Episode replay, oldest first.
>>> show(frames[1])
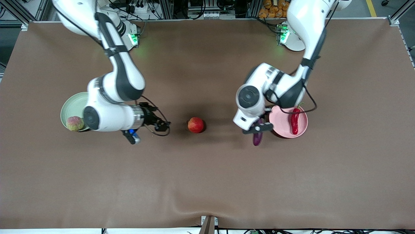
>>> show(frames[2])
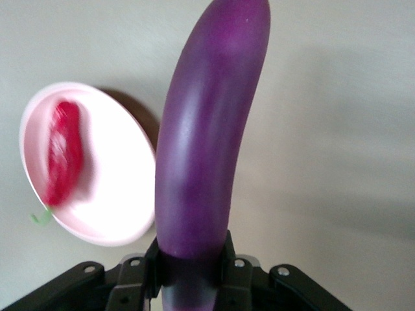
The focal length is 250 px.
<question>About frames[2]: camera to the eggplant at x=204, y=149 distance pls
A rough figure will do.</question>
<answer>98 millimetres</answer>
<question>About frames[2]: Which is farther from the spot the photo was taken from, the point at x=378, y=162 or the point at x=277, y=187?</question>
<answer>the point at x=277, y=187</answer>
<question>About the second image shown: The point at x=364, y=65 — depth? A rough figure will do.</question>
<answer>201 millimetres</answer>
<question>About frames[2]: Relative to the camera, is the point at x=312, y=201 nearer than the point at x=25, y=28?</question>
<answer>yes</answer>
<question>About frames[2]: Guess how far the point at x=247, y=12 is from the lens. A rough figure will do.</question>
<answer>94 millimetres</answer>
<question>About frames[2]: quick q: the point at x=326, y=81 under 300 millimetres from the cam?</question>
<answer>yes</answer>
